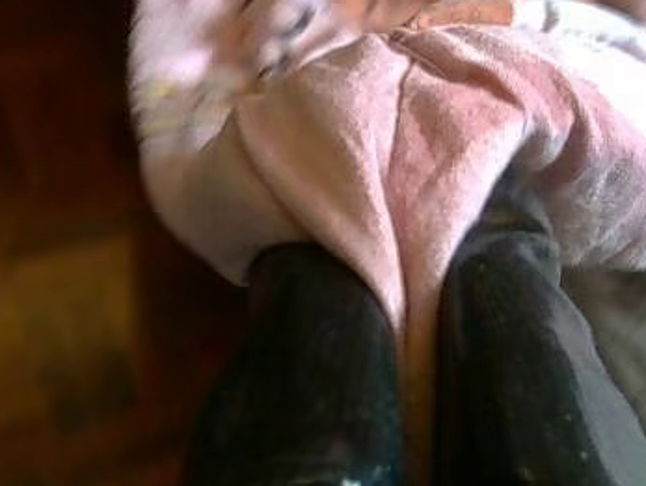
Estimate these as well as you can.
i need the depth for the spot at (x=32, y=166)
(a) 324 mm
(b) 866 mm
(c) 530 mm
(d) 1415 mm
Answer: b
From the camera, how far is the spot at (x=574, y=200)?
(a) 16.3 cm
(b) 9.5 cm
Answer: b
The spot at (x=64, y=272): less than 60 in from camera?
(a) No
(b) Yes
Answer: b
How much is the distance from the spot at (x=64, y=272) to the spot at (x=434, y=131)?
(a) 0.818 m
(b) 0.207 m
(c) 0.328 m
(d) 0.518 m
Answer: a
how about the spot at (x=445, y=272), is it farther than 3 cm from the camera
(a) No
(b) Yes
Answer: b
